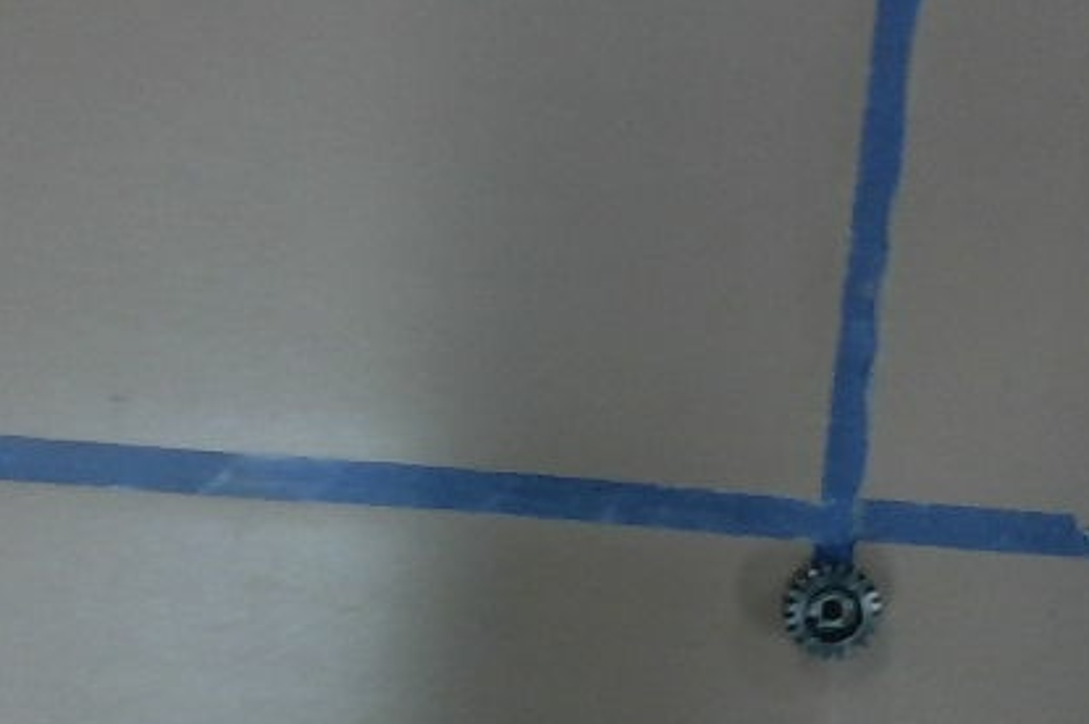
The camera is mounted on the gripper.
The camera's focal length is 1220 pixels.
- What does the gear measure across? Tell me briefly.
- I'd put it at 2.1 cm.
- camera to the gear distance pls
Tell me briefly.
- Maybe 27.7 cm.
